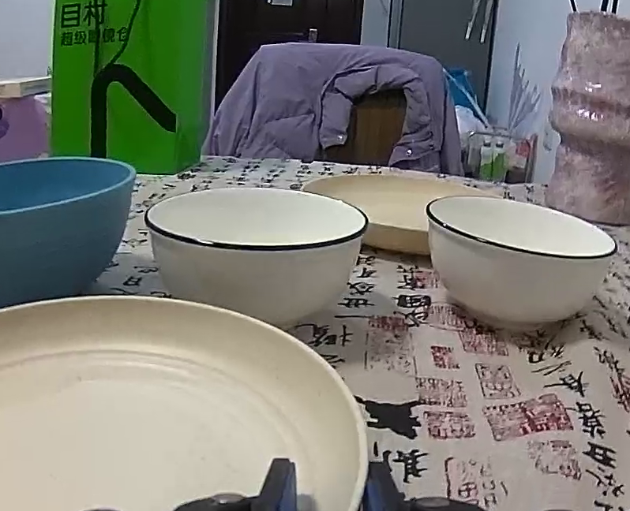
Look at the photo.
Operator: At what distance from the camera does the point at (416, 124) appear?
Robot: About 128.5 cm
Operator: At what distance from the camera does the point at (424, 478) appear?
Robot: About 20.7 cm
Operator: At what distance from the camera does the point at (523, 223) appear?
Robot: About 38.9 cm
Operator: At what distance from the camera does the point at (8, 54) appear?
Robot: About 278.0 cm
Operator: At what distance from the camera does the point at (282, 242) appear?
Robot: About 35.5 cm
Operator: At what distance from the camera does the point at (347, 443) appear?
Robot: About 15.1 cm
